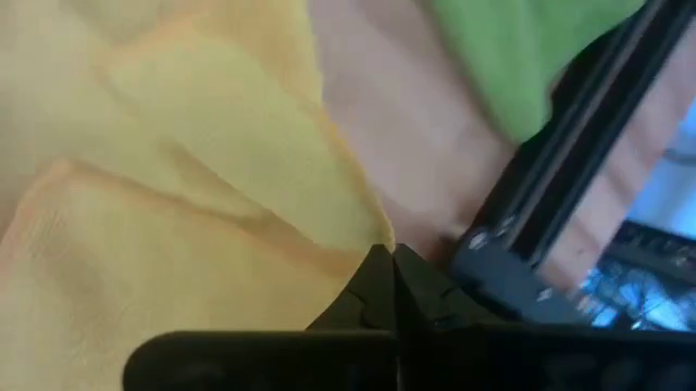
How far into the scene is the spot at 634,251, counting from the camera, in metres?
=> 1.587m.
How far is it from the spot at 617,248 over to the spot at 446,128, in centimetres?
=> About 182.7cm, straight-line.
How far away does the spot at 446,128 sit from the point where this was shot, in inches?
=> The camera is 8.8in from the spot at 446,128.
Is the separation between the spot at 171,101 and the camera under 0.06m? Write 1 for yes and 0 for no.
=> 0
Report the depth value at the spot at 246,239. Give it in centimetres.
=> Around 17.1cm.
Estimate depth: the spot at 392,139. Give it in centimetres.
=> Depth: 20.7cm.
